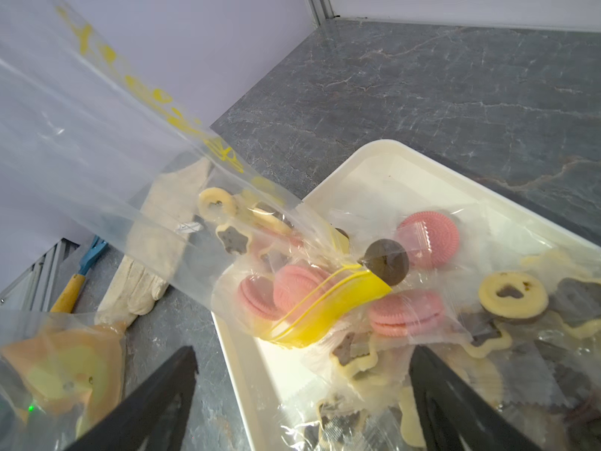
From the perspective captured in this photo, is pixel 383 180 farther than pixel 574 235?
Yes

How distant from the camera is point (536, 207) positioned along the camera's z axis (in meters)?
0.179

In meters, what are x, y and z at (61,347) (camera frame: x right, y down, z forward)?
(-0.224, 0.106, 0.239)

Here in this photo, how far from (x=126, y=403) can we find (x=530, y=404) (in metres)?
0.162

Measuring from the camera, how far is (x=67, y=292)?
386mm

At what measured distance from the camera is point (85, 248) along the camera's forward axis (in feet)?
1.546

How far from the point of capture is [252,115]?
44.9 centimetres

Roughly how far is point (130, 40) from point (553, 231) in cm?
58.2

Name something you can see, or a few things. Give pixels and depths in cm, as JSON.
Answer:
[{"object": "cookies", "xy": [428, 238], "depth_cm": 18.9}]

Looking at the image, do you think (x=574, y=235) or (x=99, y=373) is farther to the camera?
(x=99, y=373)

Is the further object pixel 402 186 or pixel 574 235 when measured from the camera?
pixel 402 186

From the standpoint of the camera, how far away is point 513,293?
0.141 m

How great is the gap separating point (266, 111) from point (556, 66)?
361 mm

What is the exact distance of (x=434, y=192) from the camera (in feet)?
0.693

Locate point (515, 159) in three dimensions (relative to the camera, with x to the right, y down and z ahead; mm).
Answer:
(173, -50, 202)

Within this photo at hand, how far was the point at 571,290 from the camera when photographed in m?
0.130

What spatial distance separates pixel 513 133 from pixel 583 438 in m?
0.200

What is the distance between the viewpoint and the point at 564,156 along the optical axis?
0.612 ft
